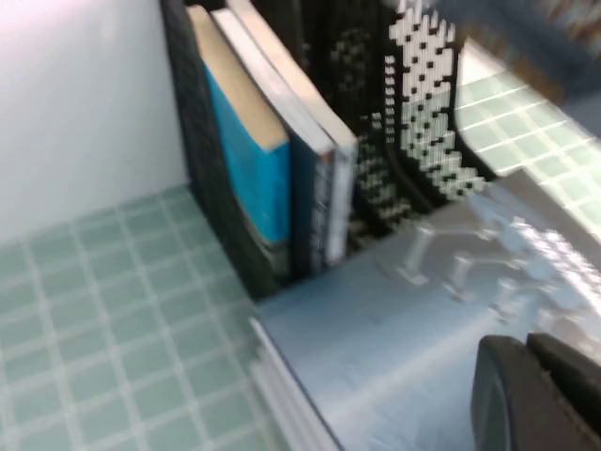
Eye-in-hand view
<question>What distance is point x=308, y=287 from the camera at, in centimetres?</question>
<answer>46 centimetres</answer>
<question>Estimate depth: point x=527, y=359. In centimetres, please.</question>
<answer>10 centimetres</answer>
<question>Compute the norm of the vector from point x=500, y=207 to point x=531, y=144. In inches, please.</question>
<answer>11 inches</answer>
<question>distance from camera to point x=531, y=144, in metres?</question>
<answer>0.75 metres</answer>
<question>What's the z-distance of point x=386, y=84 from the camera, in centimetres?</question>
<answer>65 centimetres</answer>
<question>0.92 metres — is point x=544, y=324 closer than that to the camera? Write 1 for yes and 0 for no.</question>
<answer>1</answer>
